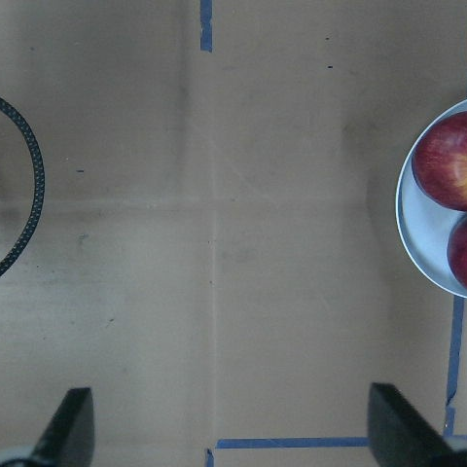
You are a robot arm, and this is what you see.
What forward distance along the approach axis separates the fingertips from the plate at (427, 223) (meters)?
0.249 meters.
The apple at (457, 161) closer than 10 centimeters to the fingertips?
No.
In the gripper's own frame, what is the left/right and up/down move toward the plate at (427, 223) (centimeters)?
19.6 centimeters to the right and 4.5 centimeters up.
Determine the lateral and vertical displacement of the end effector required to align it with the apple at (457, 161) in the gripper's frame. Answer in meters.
0.185 meters to the right and 0.096 meters up.
